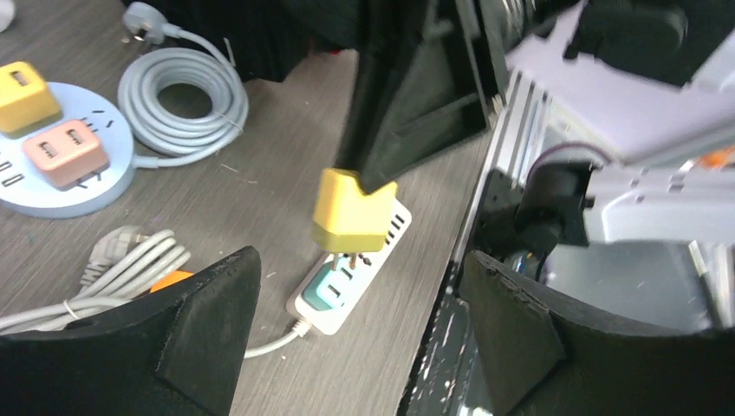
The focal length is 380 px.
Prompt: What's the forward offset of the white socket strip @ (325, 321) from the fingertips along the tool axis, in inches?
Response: Still 2.2 inches.

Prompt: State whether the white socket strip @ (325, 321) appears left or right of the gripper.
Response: Left.

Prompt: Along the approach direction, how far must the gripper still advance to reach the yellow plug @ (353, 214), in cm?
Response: The yellow plug @ (353, 214): 4.8 centimeters.

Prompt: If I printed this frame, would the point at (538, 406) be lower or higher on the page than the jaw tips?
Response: The point at (538, 406) is lower in the frame.

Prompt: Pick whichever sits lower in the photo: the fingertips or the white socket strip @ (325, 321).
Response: The white socket strip @ (325, 321) is lower in the photo.

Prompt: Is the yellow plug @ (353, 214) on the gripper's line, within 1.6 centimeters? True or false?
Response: False.

